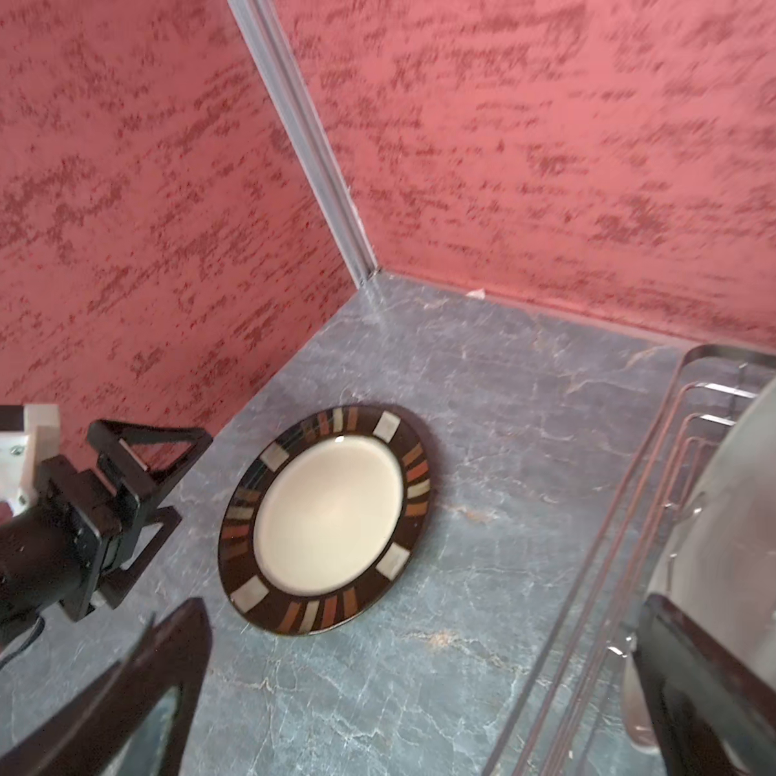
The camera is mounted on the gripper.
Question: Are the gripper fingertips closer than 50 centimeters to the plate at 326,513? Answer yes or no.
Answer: yes

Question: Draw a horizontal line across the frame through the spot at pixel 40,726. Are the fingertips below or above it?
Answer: above

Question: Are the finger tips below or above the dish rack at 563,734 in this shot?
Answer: above

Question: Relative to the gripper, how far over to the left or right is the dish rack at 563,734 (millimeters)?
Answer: right 99

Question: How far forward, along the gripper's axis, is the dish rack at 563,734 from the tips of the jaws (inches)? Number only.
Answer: 3.7

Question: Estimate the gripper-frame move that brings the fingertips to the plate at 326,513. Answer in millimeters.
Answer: left 84, down 217, forward 266

